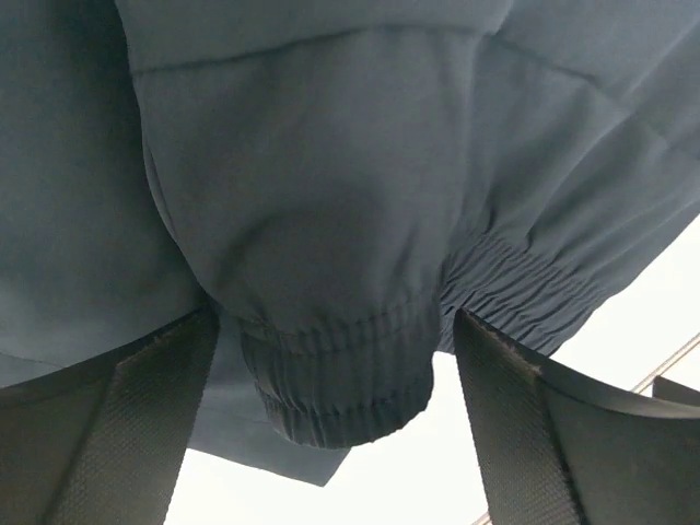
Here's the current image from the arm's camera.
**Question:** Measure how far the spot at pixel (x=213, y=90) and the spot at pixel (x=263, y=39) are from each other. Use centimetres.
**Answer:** 1.6 cm

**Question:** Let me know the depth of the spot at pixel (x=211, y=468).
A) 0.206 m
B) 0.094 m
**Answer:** A

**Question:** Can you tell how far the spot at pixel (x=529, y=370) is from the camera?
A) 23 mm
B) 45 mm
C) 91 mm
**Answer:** C

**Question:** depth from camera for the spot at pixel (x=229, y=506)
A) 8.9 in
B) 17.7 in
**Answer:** A

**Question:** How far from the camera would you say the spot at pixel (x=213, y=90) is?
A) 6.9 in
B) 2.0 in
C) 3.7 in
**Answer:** C

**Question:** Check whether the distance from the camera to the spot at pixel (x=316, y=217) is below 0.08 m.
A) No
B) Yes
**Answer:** A

